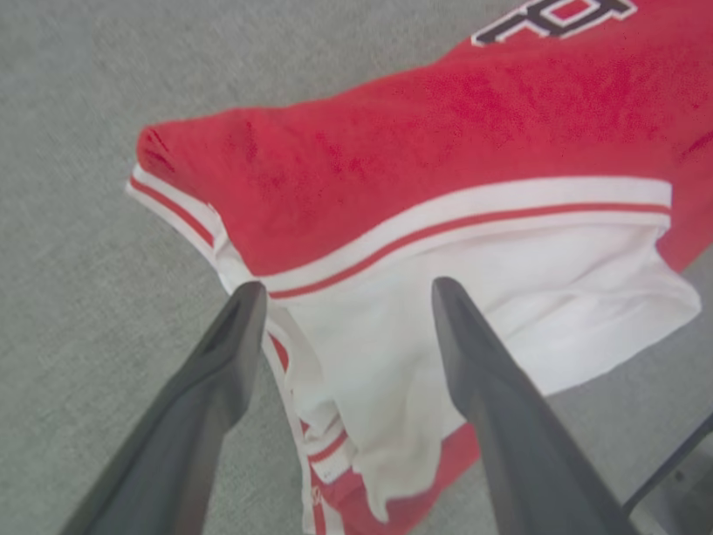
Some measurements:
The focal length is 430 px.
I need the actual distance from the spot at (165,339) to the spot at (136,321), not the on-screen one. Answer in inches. 0.5 inches
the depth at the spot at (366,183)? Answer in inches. 6.1 inches
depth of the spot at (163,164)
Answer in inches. 6.1 inches
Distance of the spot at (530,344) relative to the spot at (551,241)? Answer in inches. 1.5 inches
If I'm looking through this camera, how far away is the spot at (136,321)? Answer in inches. 6.6 inches
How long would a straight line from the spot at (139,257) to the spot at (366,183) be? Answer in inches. 3.8 inches
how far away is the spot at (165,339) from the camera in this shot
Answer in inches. 6.6 inches
